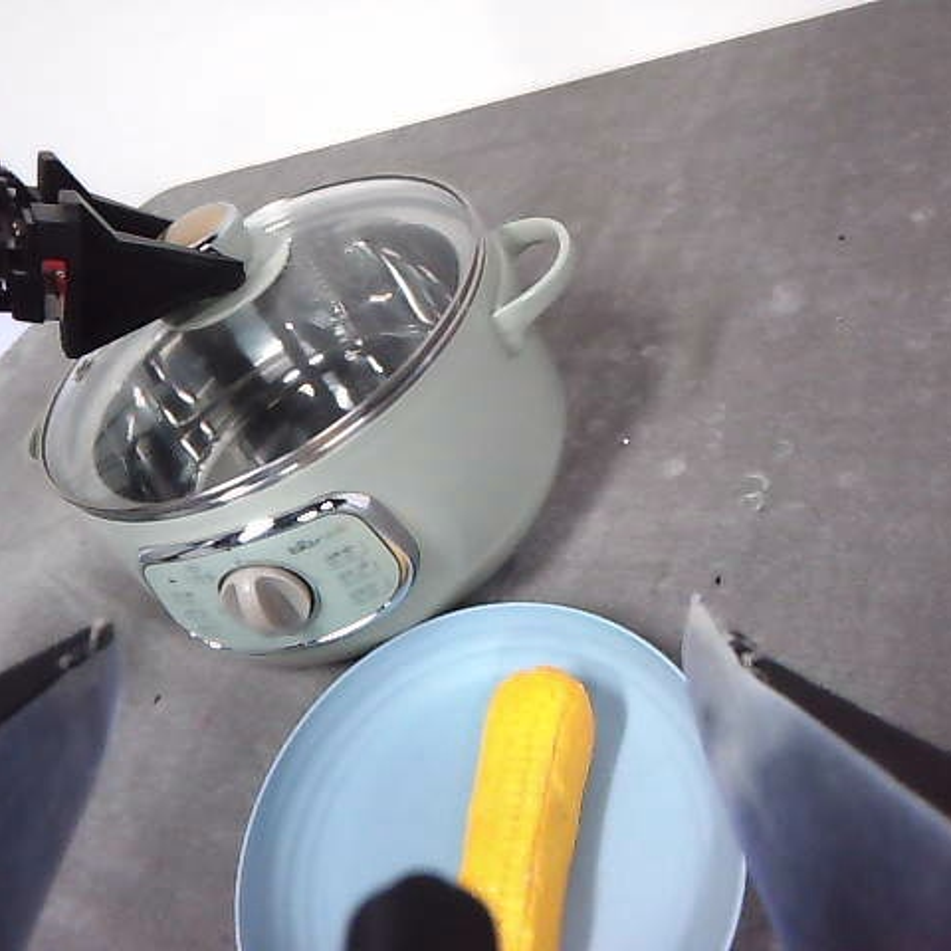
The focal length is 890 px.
left or right from the gripper to the plate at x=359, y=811: left
Up or down in image to aim the gripper at the plate: down
Fingers up or down in cam image for the corn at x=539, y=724: down
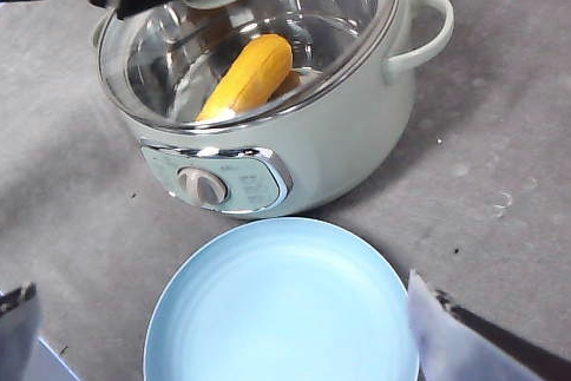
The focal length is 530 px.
left or right from the gripper to the plate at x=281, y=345: right
Up or down in image to aim the gripper at the plate: down
